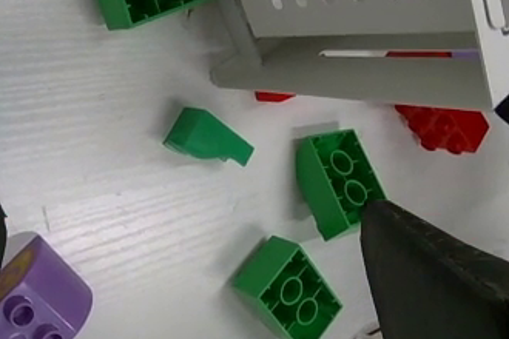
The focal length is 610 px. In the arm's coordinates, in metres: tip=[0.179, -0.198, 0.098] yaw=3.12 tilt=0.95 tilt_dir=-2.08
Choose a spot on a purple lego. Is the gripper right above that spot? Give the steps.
Purple lego: pixel (40, 301)
Going straight down, the gripper lands at: (51, 172)
Offset right in the picture ≈ -0.011 m
Offset up in the picture ≈ -0.043 m
Picture right, in the arm's axes = (cos(yaw), sin(yaw)) = (cos(3.12), sin(3.12)) = (-1.000, 0.022)
Picture up, in the arm's axes = (-sin(yaw), cos(yaw)) = (-0.022, -1.000)
Move = offset right × picture right + offset up × picture up = -0.011 × (-1.000, 0.022) + (-0.043) × (-0.022, -1.000) = (0.012, 0.043) m
Target = tip + move = (0.179, -0.198) + (0.012, 0.043) = (0.191, -0.155) m
Distance to move = √(0.012² + 0.043²) = 0.045 m
Lined up (within 0.02 m)? 0.045 ≥ 0.02, so no
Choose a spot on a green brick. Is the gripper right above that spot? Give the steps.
Green brick: pixel (278, 281)
Going straight down, the gripper lands at: (51, 172)
Offset right in the picture ≈ 0.098 m
Offset up in the picture ≈ -0.056 m
Picture right, in the arm's axes = (cos(yaw), sin(yaw)) = (cos(3.12), sin(3.12)) = (-1.000, 0.022)
Picture up, in the arm's axes = (-sin(yaw), cos(yaw)) = (-0.022, -1.000)
Move = offset right × picture right + offset up × picture up = 0.098 × (-1.000, 0.022) + (-0.056) × (-0.022, -1.000) = (-0.097, 0.058) m
Target = tip + move = (0.179, -0.198) + (-0.097, 0.058) = (0.082, -0.140) m
Distance to move = √((-0.097)² + 0.058²) = 0.113 m
Lined up (within 0.02 m)? 0.113 ≥ 0.02, so no
